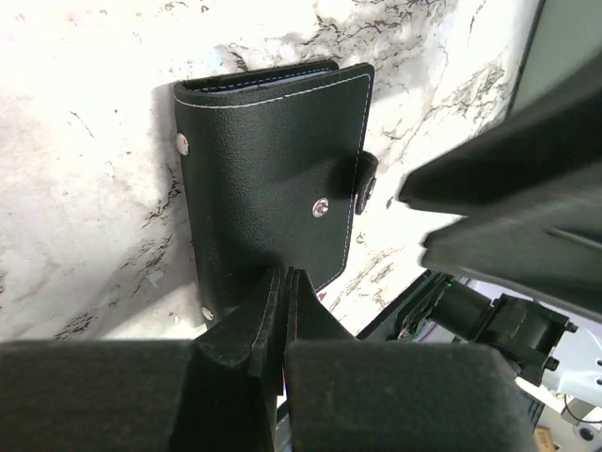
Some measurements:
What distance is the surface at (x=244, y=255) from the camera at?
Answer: I'd say 5.2in.
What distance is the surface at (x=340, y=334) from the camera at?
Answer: I'd say 3.3in.
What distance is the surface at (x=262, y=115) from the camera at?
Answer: I'd say 4.2in.
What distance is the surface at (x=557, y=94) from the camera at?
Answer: I'd say 4.8in.
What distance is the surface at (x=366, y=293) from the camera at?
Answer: I'd say 12.0in.
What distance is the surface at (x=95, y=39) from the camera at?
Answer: I'd say 3.4in.
